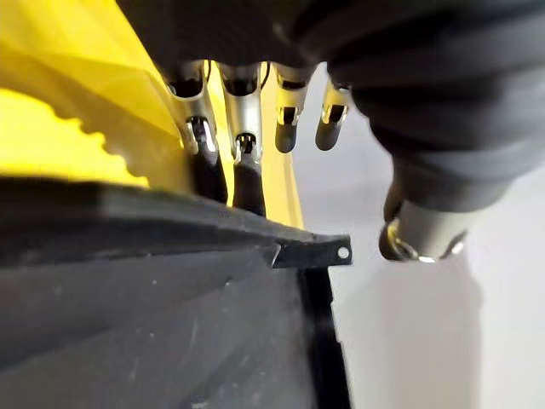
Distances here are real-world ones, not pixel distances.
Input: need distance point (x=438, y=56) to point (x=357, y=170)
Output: Approx. 558 millimeters
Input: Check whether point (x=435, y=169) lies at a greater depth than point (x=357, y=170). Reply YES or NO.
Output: NO
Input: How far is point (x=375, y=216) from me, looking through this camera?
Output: Approx. 586 millimeters
